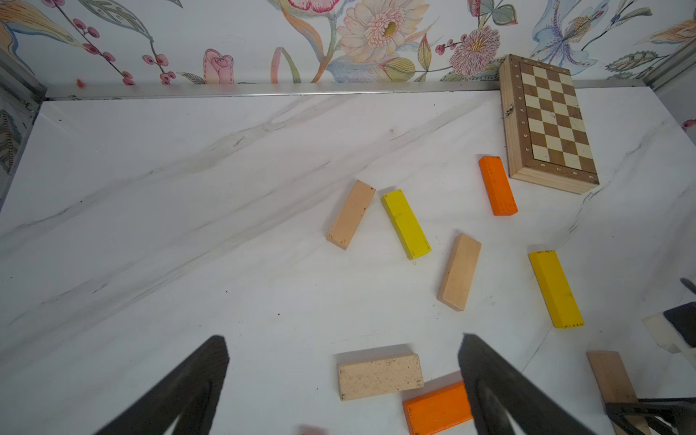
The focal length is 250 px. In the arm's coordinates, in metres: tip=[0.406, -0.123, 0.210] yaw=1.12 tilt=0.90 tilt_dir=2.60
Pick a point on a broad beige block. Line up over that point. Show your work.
Broad beige block: pixel (390, 375)
Going straight down, the gripper lands at: (325, 337)
Error right in the image ≈ 0.068 m
Error up in the image ≈ -0.034 m
Image right, in the arm's axes = (cos(yaw), sin(yaw)) = (cos(1.12), sin(1.12)) = (0.436, 0.900)
Image up, in the arm's axes = (-sin(yaw), cos(yaw)) = (-0.900, 0.436)
Move = error right * image right + error up * image up = 0.068 * (0.436, 0.900) + (-0.034) * (-0.900, 0.436) = (0.060, 0.046) m
New position = tip + move = (0.406, -0.123) + (0.060, 0.046) = (0.466, -0.077) m
Distance to move = sqrt(0.060^2 + 0.046^2) = 0.076 m
Lined up before the move (within 0.02 m)? 0.076 >= 0.02, so no
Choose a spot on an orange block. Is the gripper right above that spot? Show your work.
Orange block: pixel (494, 174)
Going straight down, the gripper lands at: (325, 337)
Error right in the image ≈ 0.246 m
Error up in the image ≈ 0.206 m
Image right, in the arm's axes = (cos(yaw), sin(yaw)) = (cos(1.12), sin(1.12)) = (0.436, 0.900)
Image up, in the arm's axes = (-sin(yaw), cos(yaw)) = (-0.900, 0.436)
Move = error right * image right + error up * image up = 0.246 * (0.436, 0.900) + 0.206 * (-0.900, 0.436) = (-0.078, 0.311) m
New position = tip + move = (0.406, -0.123) + (-0.078, 0.311) = (0.328, 0.188) m
Distance to move = sqrt((-0.078)^2 + 0.311^2) = 0.321 m
Lined up (within 0.02 m)? 0.321 >= 0.02, so no
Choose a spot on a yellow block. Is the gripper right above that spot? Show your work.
Yellow block: pixel (562, 305)
Going straight down, the gripper lands at: (325, 337)
Error right in the image ≈ 0.291 m
Error up in the image ≈ 0.032 m
Image right, in the arm's axes = (cos(yaw), sin(yaw)) = (cos(1.12), sin(1.12)) = (0.436, 0.900)
Image up, in the arm's axes = (-sin(yaw), cos(yaw)) = (-0.900, 0.436)
Move = error right * image right + error up * image up = 0.291 * (0.436, 0.900) + 0.032 * (-0.900, 0.436) = (0.098, 0.276) m
New position = tip + move = (0.406, -0.123) + (0.098, 0.276) = (0.504, 0.153) m
Distance to move = sqrt(0.098^2 + 0.276^2) = 0.293 m
Lined up (within 0.02 m)? 0.293 >= 0.02, so no
